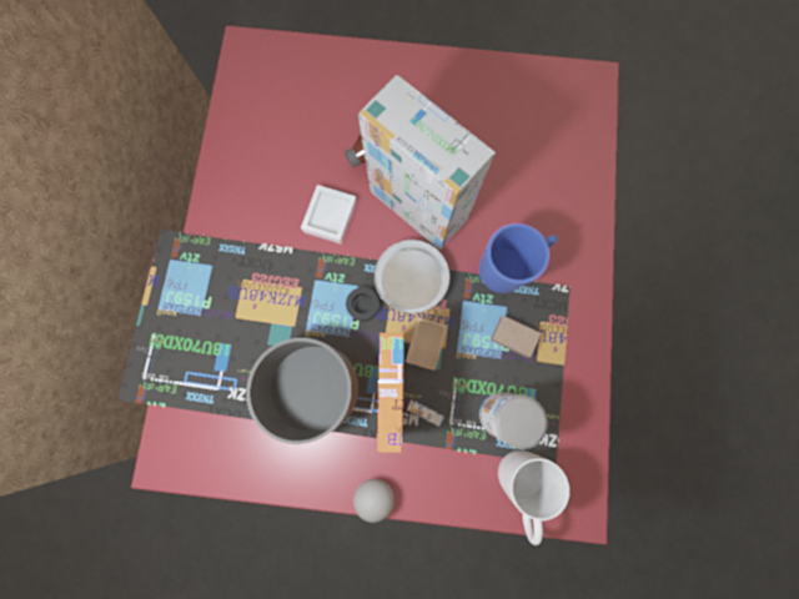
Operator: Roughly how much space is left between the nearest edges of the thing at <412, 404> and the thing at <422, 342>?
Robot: about 5 cm
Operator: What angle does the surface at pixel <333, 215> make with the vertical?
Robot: about 90°
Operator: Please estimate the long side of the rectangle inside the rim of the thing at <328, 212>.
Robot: about 6 cm
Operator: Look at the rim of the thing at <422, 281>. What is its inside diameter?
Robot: about 11 cm
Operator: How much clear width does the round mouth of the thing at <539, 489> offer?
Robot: about 7 cm
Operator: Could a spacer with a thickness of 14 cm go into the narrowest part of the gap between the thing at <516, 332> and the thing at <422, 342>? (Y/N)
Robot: N
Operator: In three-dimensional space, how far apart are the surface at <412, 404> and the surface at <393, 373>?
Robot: about 15 cm
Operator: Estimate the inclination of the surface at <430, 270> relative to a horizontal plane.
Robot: about 0°
